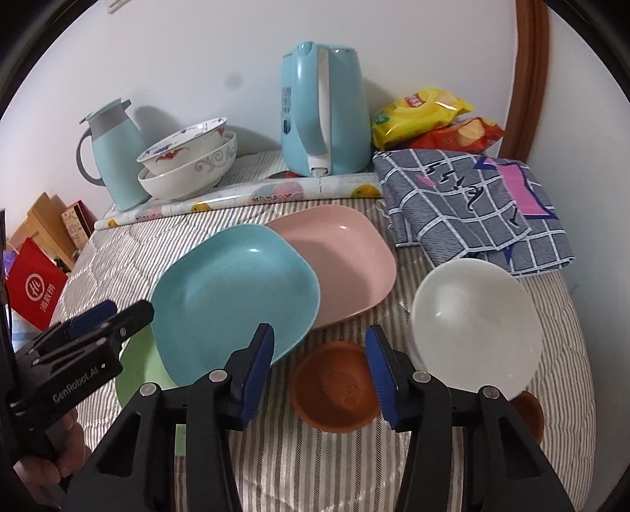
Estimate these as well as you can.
Depth-wise, pixel (269, 145) or the small brown bowl near (334, 394): which comes first?
1. the small brown bowl near (334, 394)
2. pixel (269, 145)
1
Estimate, in the real 3D scene, the distance from the white bowl near (472, 323) to the pink plate near (342, 260).
1. 26.8 in
2. 16.3 in
3. 9.8 in
4. 6.0 in
4
What is the distance between the camera and the white bowl near (472, 323)?
1. 1.8 in
2. 3.7 in
3. 0.9 in
4. 7.5 in
4
Where along the depth axis is the pink plate near (342, 260), counting from the camera?
1. 15.2 in
2. 7.1 in
3. 10.4 in
3
closer one? pixel (227, 173) / pixel (397, 464)
1. pixel (397, 464)
2. pixel (227, 173)
1
How much distance separates the camera from pixel (335, 302)?
1. 4.2 in
2. 9.2 in
2
Give me the depth of pixel (511, 210).
1. 15.6 in
2. 9.2 in
2
